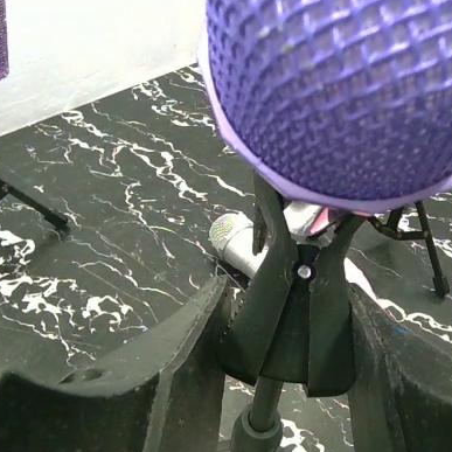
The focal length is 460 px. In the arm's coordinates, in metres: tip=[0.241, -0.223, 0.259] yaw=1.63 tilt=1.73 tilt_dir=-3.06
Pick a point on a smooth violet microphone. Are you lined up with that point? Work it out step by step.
Smooth violet microphone: at (367, 74)
Going straight down, the gripper lands at: (263, 419)
Offset right in the picture ≈ 0.001 m
Offset up in the picture ≈ -0.040 m (as if seen from straight overhead; perspective puts the point's pixel above the landing spot)
Picture right, in the arm's axes = (cos(yaw), sin(yaw)) = (cos(1.63), sin(1.63)) = (-0.059, 0.998)
Picture up, in the arm's axes = (-sin(yaw), cos(yaw)) = (-0.998, -0.059)
Move = offset right · picture right + offset up · picture up = 0.001 · (-0.059, 0.998) + (-0.040) · (-0.998, -0.059) = (0.040, 0.003) m
Target = tip + move = (0.241, -0.223) + (0.040, 0.003) = (0.281, -0.220) m
Distance to move = √(0.040² + 0.003²) = 0.040 m
Lined up (within 0.02 m)? 0.040 ≥ 0.02, so no
